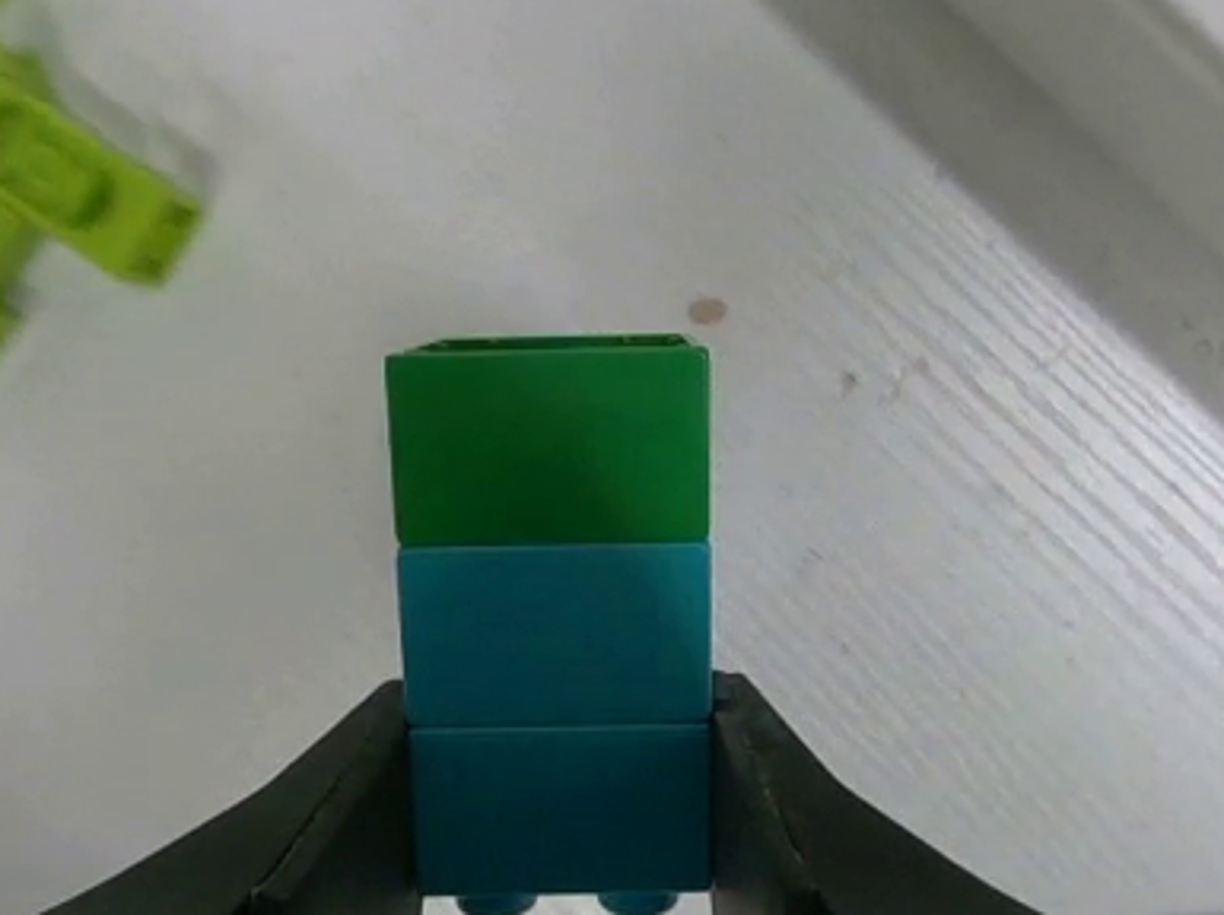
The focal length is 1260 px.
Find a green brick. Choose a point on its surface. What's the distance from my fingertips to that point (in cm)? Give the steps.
Where the fingertips would meet: at (568, 705), depth: about 14.9 cm
Green brick: at (526, 440), depth: about 12.2 cm
Forward = object depth - fingertip depth = 12.2 - 14.9 = -2.7 cm
Right of the fingertips: about -0.3 cm
Down from the fingertips: about -2.9 cm
Distance = sqrt(forward^2 + right^2 + down^2) = sqrt((-2.7)^2 + (-0.3)^2 + (-2.9)^2) = 4.0 cm
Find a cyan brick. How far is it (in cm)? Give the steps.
Pixel: (519, 630)
Edge pixels: (402, 638), (711, 632)
Span in pixels = sqrt((711 - 402)^2 + (638 - 632)^2) = 309 px
Real span: about 3.1 cm
Depth = focal length * real span / span in pixels = 1260 * 3.1 / 309 = 12.6 cm
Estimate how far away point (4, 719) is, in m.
0.214
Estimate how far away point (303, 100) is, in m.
0.199
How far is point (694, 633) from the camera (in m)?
0.125
